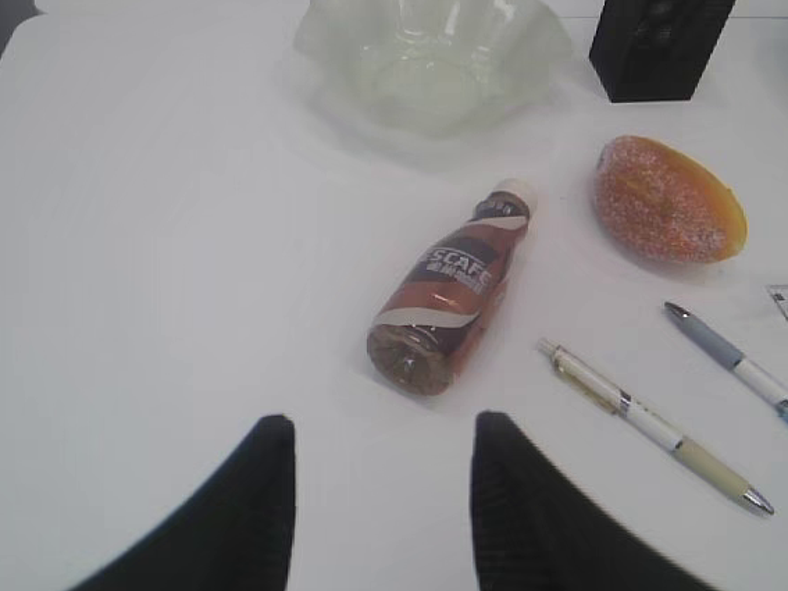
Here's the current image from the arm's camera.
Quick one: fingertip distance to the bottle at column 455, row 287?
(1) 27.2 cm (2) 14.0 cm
1
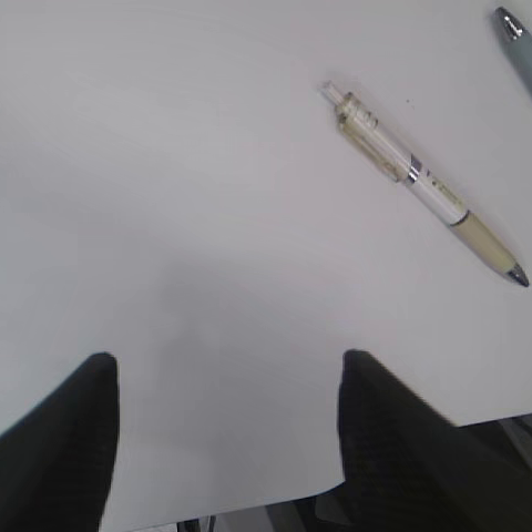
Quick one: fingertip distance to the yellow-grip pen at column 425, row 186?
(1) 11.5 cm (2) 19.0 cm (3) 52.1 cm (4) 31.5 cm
2
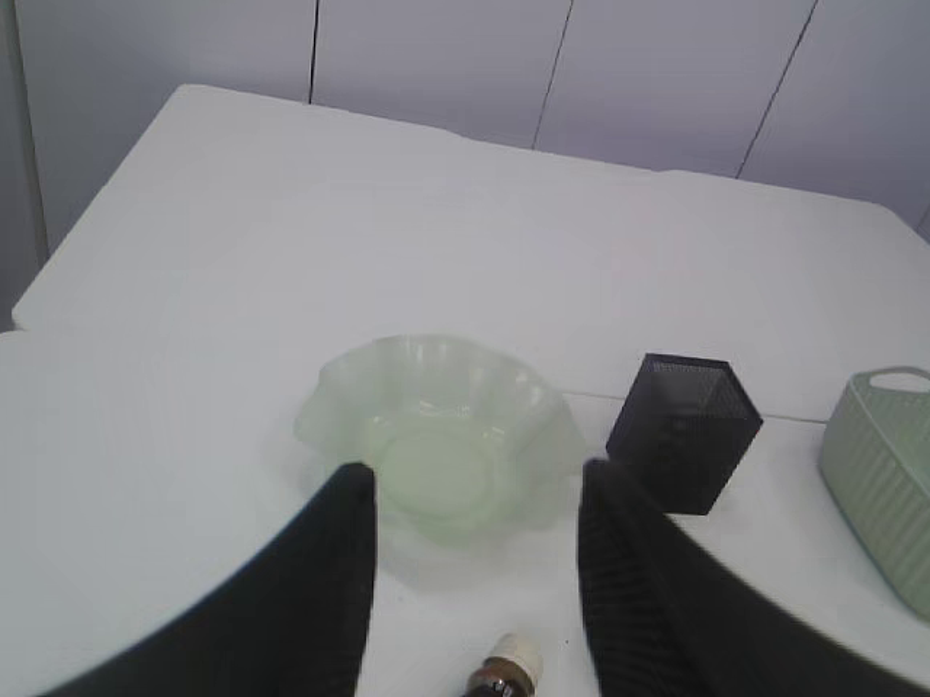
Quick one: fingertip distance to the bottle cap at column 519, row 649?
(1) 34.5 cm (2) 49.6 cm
1
